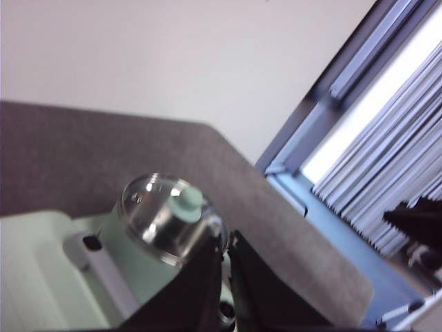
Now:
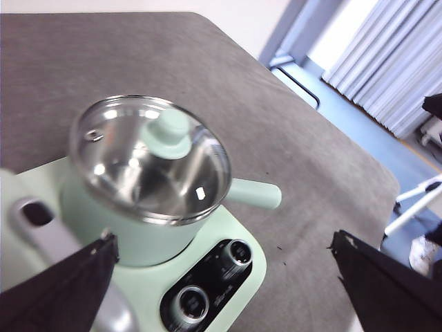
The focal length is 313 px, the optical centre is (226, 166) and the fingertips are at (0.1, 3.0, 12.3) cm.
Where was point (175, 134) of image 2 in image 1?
[192, 204]
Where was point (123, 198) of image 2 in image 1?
[151, 242]
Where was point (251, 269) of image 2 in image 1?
[234, 327]
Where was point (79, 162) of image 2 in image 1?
[126, 213]
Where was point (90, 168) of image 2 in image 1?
[131, 219]
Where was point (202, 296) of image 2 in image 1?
out of view
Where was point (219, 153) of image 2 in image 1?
[219, 226]
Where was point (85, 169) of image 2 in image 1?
[129, 219]
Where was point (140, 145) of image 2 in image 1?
[165, 210]
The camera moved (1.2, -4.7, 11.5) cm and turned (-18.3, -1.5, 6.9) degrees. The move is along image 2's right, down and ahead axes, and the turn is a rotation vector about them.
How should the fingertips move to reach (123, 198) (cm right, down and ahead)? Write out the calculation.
Match in image 1: (151, 242)
Lens distortion: small
With the camera's turn undone = (151, 242) rotated by (18.3, 1.5, -6.9) degrees = (165, 148)
Disparity in y = 148 - 198 = -50 px
Pixels from centre = 148 - 166 = -18 px
Depth = (focal length * move down - pixels from centre * move ahead) / disparity = (313 * (-4.7) - (-18) * 11.5) / (-50) = (-1471.1 - (-207)) / (-50) = -1264.1 / (-50) = 25.3 cm
Right of the camera = (x - centre x) * depth / focal length = (123 - 226) * 25.3 / 313 = -8.3 cm
Down from the camera = (y - centre y) * depth / focal length = (198 - 166) * 25.3 / 313 = 2.6 cm
Offset = (right, down, depth) - fingertips = (-8.3, 2.6, 25.3) - (0.1, 3.0, 12.3) = (-8.4, -0.4, 13.0) cm
If I closed now, would that point be between the fingertips? no
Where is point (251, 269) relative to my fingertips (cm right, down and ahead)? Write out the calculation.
Match in image 1: (234, 327)
Lens distortion: small
With the camera's turn undone = (234, 327) rotated by (18.3, 1.5, -6.9) degrees = (253, 213)
Disparity in y = 213 - 269 = -56 px
Pixels from centre = 213 - 166 = 47 px
Depth = (focal length * move down - pixels from centre * move ahead) / disparity = (313 * (-4.7) - 47 * 11.5) / (-56) = (-1471.1 - 540.5) / (-56) = -2011.6 / (-56) = 35.9 cm
Right of the camera = (x - centre x) * depth / focal length = (251 - 226) * 35.9 / 313 = 2.9 cm
Down from the camera = (y - centre y) * depth / focal length = (269 - 166) * 35.9 / 313 = 11.8 cm
Offset = (right, down, depth) - fingertips = (2.9, 11.8, 35.9) - (0.1, 3.0, 12.3) = (2.8, 8.8, 23.6) cm
If I closed now, would that point be between the fingertips? no
